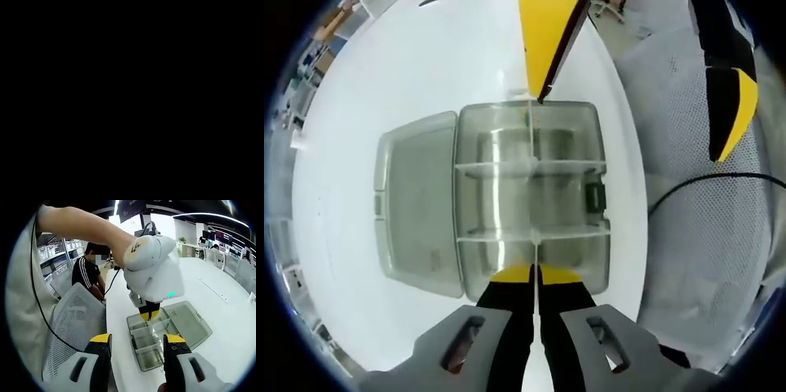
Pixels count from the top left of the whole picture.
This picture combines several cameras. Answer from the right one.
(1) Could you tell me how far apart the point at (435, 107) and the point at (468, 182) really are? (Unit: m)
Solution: 0.115 metres
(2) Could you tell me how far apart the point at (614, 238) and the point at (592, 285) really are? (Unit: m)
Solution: 0.065 metres
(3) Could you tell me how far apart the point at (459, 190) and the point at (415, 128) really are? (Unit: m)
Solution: 0.089 metres
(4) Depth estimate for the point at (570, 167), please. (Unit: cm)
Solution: Approximately 14.1 centimetres.
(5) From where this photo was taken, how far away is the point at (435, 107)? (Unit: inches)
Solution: 6.7 inches from the camera.
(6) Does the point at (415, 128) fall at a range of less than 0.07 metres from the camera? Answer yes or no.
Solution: No.
